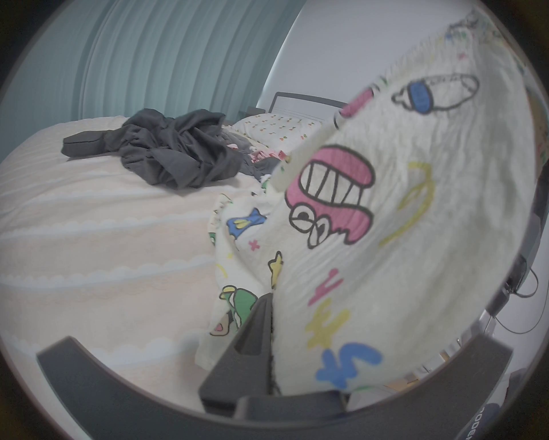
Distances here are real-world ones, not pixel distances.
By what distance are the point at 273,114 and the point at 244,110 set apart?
0.575 meters

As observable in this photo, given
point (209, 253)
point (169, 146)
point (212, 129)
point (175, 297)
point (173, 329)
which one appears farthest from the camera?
point (212, 129)

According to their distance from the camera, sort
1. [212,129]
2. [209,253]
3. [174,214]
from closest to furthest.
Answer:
1. [209,253]
2. [174,214]
3. [212,129]

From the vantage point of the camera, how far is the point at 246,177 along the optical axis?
35.7 centimetres

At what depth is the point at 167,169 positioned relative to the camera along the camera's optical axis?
173 mm

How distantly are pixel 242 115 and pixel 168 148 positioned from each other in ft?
5.077

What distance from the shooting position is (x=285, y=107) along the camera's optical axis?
105.8cm

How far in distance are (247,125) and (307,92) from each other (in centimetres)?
54.2

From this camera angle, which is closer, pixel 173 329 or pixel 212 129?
pixel 173 329

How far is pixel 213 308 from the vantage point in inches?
4.63

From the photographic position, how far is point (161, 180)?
0.673ft

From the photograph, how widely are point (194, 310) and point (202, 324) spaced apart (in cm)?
1.4

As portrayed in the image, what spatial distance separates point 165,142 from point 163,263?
0.235 m

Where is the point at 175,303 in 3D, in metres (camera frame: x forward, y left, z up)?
(0.106, 0.087, -0.075)

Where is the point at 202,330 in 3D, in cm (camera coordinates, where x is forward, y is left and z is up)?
(9.9, 5.9, -9.2)

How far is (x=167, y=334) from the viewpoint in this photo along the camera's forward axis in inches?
3.28

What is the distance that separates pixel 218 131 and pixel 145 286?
40.9 cm

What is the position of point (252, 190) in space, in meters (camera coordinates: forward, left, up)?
(0.323, 0.048, 0.065)

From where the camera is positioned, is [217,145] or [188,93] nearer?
[217,145]

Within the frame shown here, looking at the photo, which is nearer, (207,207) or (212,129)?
(207,207)

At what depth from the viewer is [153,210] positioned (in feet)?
0.566

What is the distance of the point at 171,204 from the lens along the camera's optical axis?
19.7 cm

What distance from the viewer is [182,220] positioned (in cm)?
18.3
